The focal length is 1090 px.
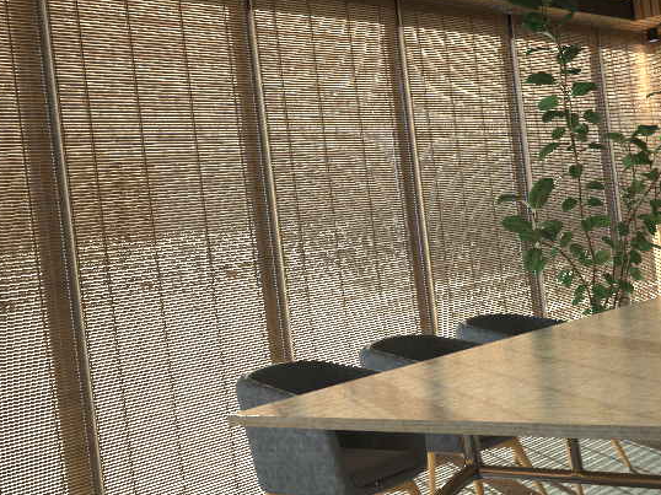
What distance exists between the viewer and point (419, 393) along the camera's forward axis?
379 centimetres

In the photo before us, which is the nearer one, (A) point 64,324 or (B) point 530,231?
(A) point 64,324

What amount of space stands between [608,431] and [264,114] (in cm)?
379

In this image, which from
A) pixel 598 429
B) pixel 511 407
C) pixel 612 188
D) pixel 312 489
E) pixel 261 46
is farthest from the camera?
pixel 612 188

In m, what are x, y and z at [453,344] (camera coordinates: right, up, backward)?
(0.65, -0.52, -5.84)

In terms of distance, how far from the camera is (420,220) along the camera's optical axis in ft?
24.4

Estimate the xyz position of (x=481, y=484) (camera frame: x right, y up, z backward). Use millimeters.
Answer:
(709, -1122, -5213)

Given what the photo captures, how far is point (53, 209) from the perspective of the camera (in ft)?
17.0

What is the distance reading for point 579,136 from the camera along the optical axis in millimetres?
8287

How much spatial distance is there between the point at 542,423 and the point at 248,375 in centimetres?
211

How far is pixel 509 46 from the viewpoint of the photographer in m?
8.48

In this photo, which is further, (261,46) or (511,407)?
(261,46)

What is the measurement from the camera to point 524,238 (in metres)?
8.35

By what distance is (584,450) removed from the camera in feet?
22.7

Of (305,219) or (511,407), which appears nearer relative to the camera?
(511,407)

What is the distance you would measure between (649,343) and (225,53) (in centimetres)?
288

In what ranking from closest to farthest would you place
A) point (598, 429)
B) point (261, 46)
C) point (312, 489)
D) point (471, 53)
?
1. point (598, 429)
2. point (312, 489)
3. point (261, 46)
4. point (471, 53)

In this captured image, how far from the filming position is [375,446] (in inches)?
199

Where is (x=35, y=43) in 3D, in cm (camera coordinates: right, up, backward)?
(-140, 97, -509)

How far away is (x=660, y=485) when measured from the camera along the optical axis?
11.7 feet

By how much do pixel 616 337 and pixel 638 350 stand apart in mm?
522

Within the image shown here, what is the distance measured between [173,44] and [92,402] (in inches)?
76.8

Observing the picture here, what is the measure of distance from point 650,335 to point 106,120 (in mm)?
2748
